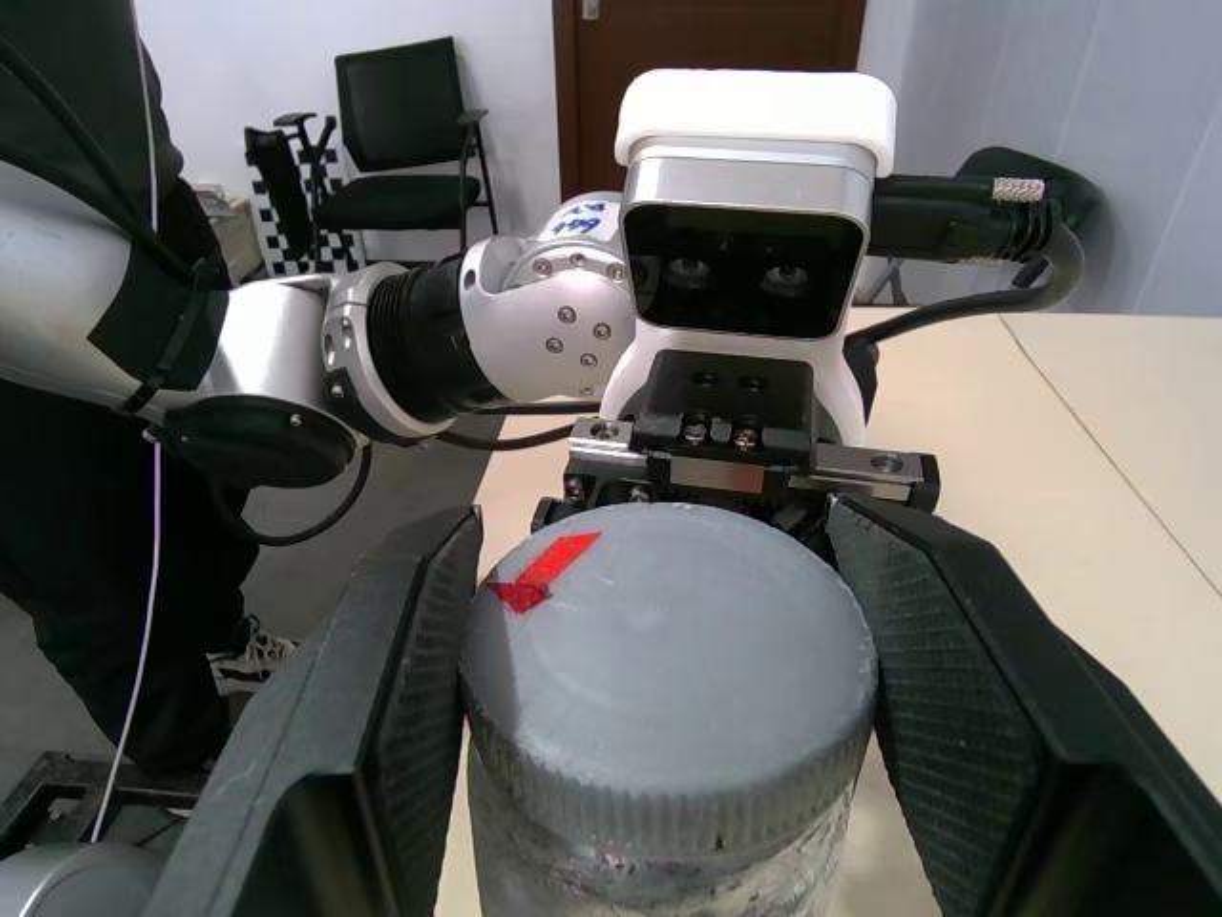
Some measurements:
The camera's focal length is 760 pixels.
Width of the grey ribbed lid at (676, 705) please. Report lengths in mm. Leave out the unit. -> 43
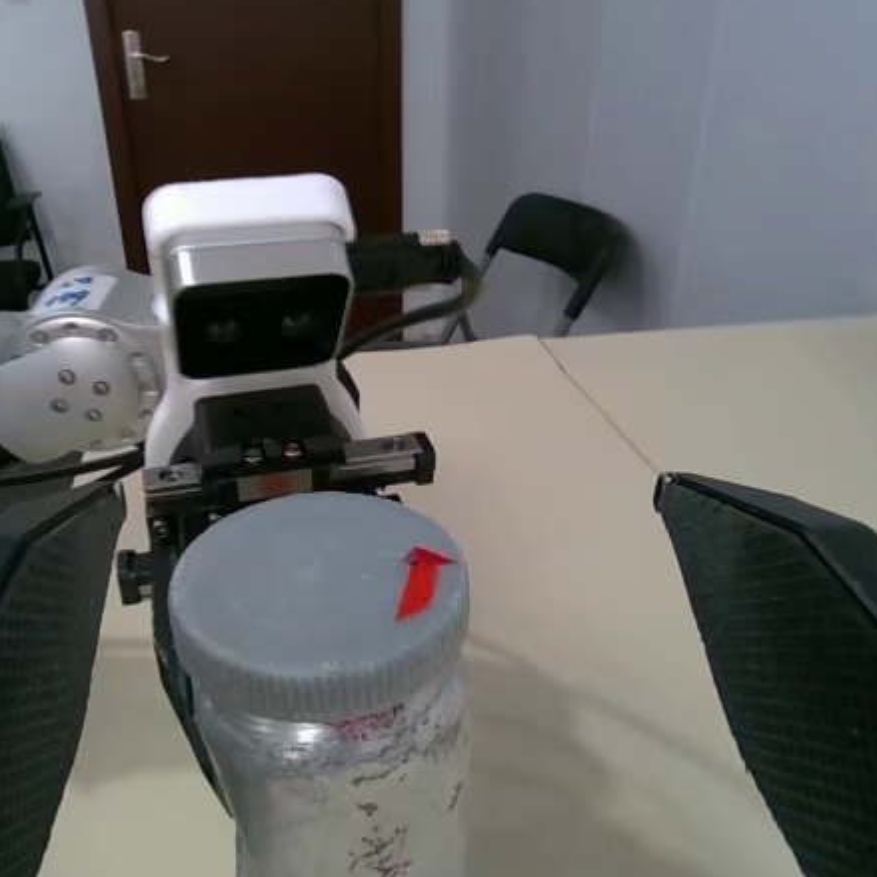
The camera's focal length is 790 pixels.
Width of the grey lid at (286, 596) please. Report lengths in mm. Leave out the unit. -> 43
